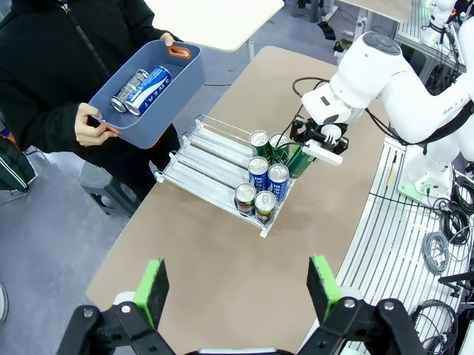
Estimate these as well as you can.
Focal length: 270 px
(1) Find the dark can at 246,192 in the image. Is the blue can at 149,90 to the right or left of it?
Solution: left
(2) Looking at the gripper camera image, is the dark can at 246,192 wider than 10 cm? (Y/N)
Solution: N
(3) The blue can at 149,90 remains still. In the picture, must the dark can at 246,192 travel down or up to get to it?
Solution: up
